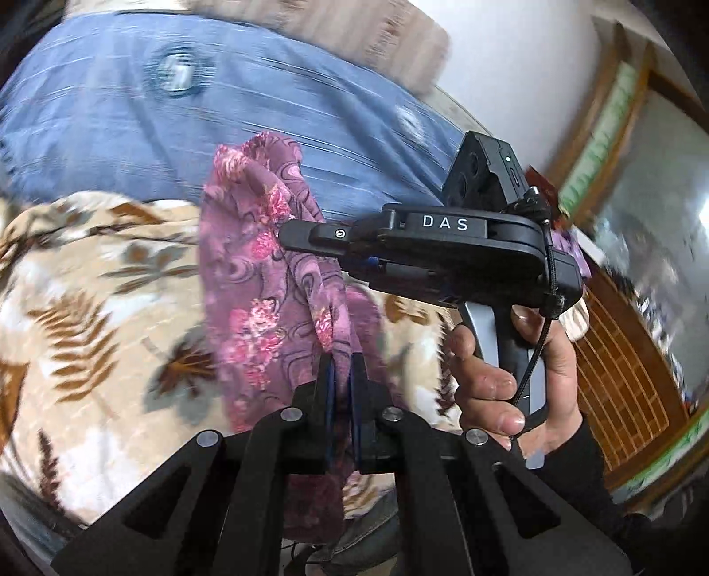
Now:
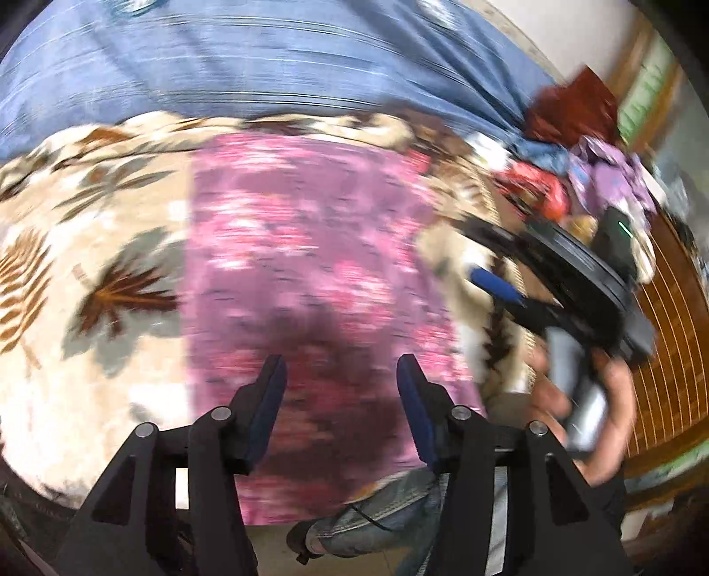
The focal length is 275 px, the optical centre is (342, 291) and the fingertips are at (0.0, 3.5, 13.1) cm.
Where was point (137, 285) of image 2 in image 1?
[205, 361]
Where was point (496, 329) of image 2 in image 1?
[445, 390]
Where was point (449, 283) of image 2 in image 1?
[411, 361]
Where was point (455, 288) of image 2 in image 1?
[415, 364]
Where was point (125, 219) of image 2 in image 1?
[183, 307]
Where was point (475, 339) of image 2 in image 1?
[429, 396]
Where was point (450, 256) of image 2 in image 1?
[411, 342]
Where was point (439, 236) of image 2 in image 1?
[404, 328]
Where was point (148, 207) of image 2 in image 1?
[198, 298]
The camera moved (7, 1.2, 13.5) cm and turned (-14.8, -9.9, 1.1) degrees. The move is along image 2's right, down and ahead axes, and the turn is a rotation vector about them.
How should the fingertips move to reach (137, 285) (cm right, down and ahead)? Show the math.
Same point in image 1: (205, 361)
Lens distortion: too large to triangulate
Estimated depth ≈ 18.7 cm
Right of the camera ≈ -17.7 cm
Down from the camera ≈ -0.5 cm
From the fingertips = (right, down, depth) - fingertips = (-17.7, -0.5, 18.7) - (0.0, 3.5, 13.1) = (-17.7, -4.0, 5.6) cm
If I closed now, would that point be between the fingertips? no
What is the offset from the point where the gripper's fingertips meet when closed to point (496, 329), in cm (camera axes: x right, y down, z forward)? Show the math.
Same point in image 1: (445, 390)
Lens distortion: too large to triangulate
Estimated depth ≈ 29.0 cm
Right of the camera ≈ 18.5 cm
Down from the camera ≈ 4.6 cm
From the fingertips = (right, down, depth) - fingertips = (18.5, 4.6, 29.0) - (0.0, 3.5, 13.1) = (18.5, 1.1, 15.9) cm
If I closed now, would that point be between the fingertips? no
